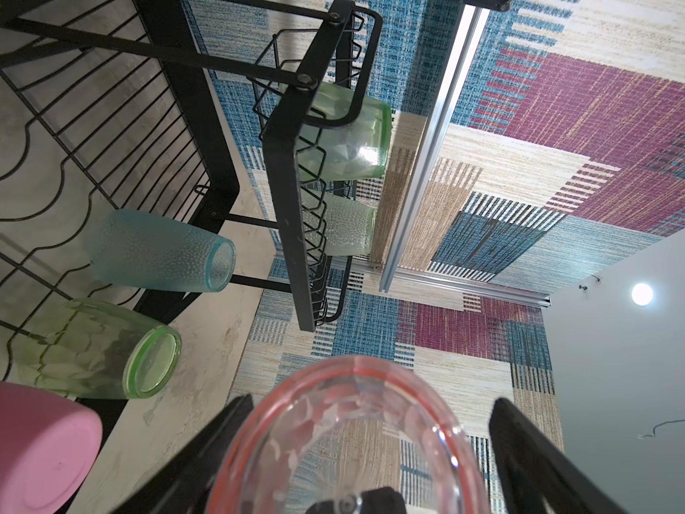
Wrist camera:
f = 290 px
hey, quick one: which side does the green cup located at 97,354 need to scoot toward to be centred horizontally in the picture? right
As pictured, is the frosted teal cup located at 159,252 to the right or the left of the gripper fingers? left
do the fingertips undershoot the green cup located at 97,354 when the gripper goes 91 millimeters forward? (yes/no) yes
